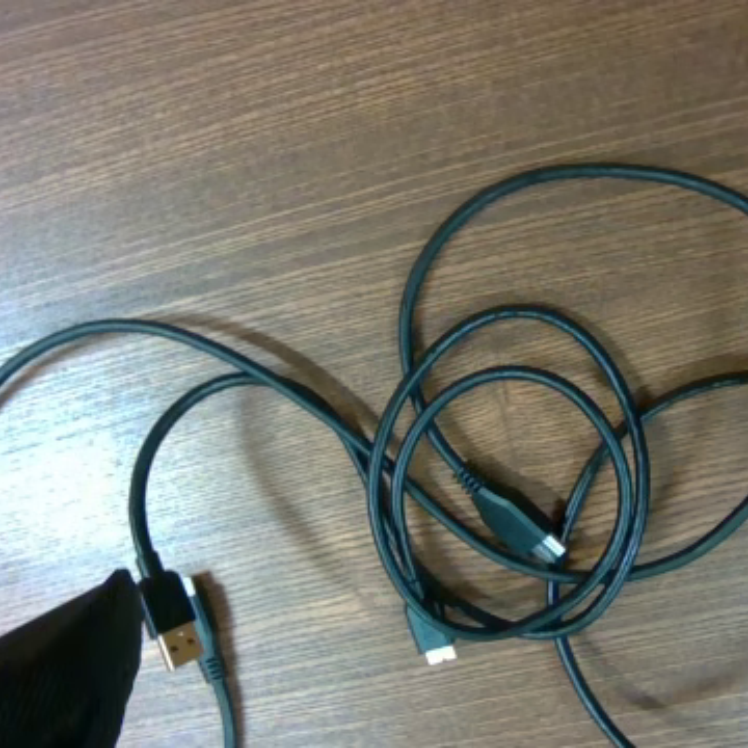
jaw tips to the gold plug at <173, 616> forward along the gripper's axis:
13 cm
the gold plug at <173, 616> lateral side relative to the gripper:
Left
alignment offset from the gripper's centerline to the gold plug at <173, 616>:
12 cm to the left, 13 cm down
